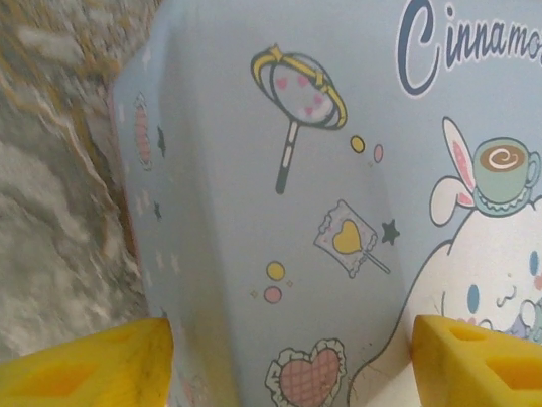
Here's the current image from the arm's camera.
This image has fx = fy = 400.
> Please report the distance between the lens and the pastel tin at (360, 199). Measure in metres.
The depth is 0.087 metres.
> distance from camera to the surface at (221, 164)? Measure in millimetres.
The surface at (221, 164) sits about 74 millimetres away.
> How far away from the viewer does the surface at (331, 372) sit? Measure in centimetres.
8.5 centimetres or so.
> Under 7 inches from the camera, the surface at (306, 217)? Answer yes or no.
yes
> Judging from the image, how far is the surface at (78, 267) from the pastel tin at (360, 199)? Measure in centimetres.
roughly 8.9 centimetres
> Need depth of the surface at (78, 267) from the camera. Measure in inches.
4.8 inches, roughly.
